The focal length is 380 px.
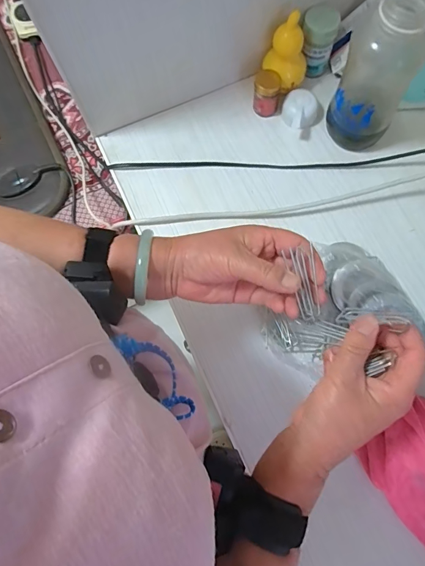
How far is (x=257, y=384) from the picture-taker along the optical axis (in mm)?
489

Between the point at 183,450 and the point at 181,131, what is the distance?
519 mm

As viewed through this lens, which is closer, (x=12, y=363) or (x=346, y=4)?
(x=12, y=363)

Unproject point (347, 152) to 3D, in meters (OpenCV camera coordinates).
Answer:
(0.201, -0.193, 0.575)

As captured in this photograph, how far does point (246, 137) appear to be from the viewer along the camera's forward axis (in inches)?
23.48

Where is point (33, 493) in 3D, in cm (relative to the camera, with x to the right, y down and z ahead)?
(-6.6, 7.9, 14.2)

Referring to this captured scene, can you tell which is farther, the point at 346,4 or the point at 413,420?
the point at 346,4

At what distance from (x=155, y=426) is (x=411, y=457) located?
34.3cm

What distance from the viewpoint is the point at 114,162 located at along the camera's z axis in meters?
0.597

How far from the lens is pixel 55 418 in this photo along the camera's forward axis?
0.164m

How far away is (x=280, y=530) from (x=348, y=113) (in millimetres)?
500

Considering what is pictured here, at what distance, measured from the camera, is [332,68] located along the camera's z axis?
2.018 ft

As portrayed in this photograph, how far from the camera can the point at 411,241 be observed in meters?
0.540

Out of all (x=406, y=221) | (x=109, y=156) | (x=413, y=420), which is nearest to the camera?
(x=413, y=420)

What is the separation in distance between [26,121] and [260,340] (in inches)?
33.96

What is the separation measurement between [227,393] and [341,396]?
23.0cm

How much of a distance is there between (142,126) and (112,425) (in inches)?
21.42

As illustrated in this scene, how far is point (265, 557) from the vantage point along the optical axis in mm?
270

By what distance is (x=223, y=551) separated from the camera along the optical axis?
0.896ft

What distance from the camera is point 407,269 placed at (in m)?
0.529

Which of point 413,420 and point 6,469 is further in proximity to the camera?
point 413,420

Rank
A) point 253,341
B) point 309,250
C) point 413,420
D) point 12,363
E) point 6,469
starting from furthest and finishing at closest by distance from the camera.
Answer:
point 253,341 → point 413,420 → point 309,250 → point 12,363 → point 6,469

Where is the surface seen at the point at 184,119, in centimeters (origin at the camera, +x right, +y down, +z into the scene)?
(-4.2, -25.1, 61.1)
